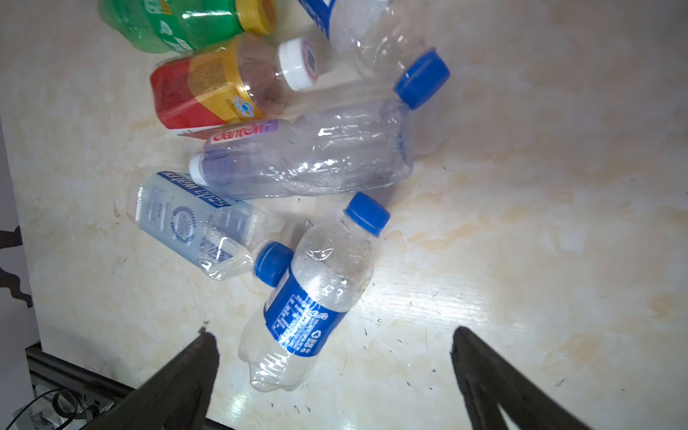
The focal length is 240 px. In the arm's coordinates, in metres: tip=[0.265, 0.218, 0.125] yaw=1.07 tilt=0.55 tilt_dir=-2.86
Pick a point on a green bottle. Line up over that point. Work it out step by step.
Green bottle: at (182, 25)
Spot straight below the gripper: (386, 258)
Offset right in the image ≈ -0.145 m
Offset up in the image ≈ 0.170 m
Image right, in the arm's axes = (cos(yaw), sin(yaw)) = (cos(1.07), sin(1.07)) = (0.480, 0.877)
Image up, in the arm's axes = (-sin(yaw), cos(yaw)) = (-0.877, 0.480)
Move = offset right × image right + offset up × image up = -0.145 × (0.480, 0.877) + 0.170 × (-0.877, 0.480) = (-0.219, -0.046) m
Target = tip + move = (0.265, 0.218) + (-0.219, -0.046) = (0.046, 0.172) m
Length of the move = √((-0.219)² + (-0.046)²) = 0.224 m
Lined up before moving (within 0.02 m)? 0.224 ≥ 0.02, so no
